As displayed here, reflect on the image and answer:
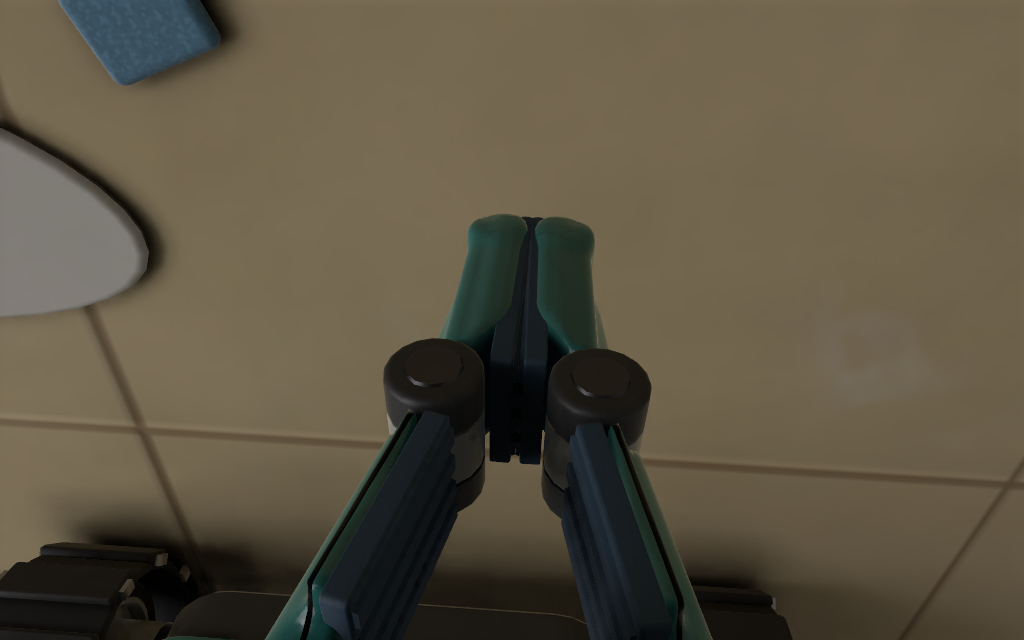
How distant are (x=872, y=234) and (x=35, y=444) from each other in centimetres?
47.8

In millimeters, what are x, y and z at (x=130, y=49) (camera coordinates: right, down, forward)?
(-146, -103, 267)

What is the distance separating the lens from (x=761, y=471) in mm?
401

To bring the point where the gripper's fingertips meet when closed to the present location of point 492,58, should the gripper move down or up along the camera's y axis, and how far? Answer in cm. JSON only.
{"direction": "up", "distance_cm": 9.8}

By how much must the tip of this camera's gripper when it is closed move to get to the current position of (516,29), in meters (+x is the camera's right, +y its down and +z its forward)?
(-0.001, -0.106, 0.126)

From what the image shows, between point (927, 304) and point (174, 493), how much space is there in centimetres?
44.3

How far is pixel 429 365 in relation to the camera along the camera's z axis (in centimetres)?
10.2

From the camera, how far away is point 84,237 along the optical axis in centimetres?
32.2

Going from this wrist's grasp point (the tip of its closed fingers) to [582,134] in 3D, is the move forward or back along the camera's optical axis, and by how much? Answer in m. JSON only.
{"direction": "forward", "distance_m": 0.149}

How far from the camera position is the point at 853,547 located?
43.8 centimetres

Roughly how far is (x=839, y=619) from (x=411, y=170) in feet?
1.403

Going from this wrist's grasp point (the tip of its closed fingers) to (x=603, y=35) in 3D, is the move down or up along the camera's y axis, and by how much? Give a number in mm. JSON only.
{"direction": "up", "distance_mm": 103}

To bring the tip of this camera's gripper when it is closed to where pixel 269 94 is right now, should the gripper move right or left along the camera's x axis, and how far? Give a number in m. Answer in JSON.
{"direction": "left", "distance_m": 0.101}

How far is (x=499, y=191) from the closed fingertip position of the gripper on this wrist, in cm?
17.6

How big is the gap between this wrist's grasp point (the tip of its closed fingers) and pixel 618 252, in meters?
0.190

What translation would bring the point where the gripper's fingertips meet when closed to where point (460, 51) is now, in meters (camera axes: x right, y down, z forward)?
(-0.023, -0.100, 0.132)

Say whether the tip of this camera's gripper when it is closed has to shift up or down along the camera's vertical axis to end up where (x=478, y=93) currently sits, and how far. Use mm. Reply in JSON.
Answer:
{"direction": "up", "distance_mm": 87}

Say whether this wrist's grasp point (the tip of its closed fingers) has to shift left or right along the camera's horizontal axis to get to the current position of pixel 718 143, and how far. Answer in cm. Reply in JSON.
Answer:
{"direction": "right", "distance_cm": 8.1}

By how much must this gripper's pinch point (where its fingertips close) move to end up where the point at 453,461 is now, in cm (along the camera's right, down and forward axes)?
(-1.1, 2.3, -3.6)

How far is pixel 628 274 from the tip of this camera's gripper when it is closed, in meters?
0.197
